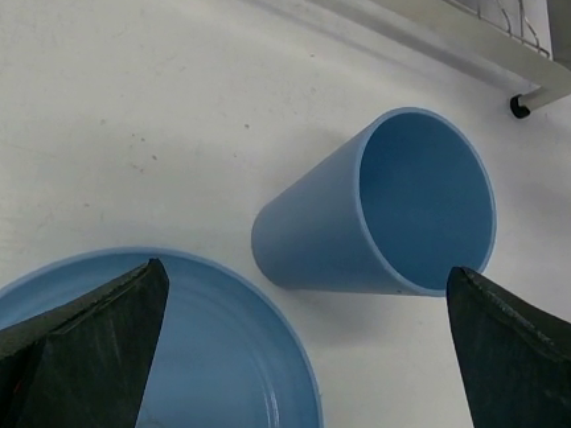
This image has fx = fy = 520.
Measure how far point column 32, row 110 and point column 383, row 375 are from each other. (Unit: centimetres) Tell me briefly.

Measured point to point, point column 32, row 110 and point column 383, row 375 are 26.9 cm apart.

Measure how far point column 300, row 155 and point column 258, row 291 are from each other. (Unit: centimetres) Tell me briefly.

Measured point to point, point column 300, row 155 and point column 258, row 291 are 10.9 cm apart.

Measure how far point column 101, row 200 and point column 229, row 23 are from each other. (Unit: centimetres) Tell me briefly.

Measured point to point, point column 101, row 200 and point column 229, row 23 are 15.0 cm apart.

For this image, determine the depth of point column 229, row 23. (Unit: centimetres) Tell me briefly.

Looking through the camera, point column 229, row 23 is about 35.1 cm away.

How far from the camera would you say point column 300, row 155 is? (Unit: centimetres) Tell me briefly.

The camera sees point column 300, row 155 at a depth of 35.7 cm.

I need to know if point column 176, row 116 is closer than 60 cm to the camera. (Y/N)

Y.

